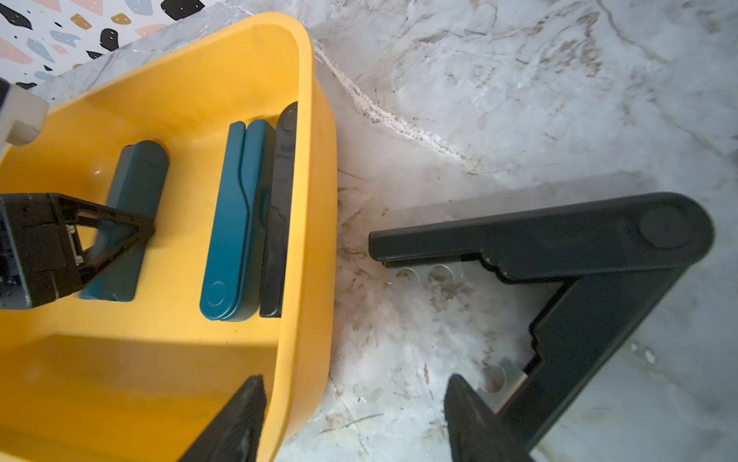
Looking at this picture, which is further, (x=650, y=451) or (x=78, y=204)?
(x=78, y=204)

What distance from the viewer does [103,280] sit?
215 mm

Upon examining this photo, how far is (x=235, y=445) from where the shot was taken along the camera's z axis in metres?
0.072

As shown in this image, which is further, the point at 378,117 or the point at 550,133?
the point at 378,117

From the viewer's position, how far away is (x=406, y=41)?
0.741ft

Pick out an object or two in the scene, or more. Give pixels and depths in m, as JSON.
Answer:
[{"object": "dark teal pruning pliers", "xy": [138, 173], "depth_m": 0.247}, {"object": "spread black pliers", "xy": [572, 248], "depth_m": 0.129}]

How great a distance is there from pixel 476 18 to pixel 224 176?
0.212 metres

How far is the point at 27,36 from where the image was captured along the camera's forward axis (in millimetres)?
411

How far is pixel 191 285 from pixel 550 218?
25.0 cm

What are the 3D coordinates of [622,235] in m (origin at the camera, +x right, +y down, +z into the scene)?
(0.105, 0.002, 0.125)

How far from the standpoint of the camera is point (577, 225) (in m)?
0.131

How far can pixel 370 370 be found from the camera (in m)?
0.170

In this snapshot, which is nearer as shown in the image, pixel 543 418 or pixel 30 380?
pixel 543 418

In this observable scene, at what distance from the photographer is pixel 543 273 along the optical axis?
0.131 metres

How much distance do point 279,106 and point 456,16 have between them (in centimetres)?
15.0

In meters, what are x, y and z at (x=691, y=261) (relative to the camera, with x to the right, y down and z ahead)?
(0.125, 0.011, 0.117)

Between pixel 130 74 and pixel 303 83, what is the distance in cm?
17.4

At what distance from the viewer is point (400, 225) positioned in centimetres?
18.7
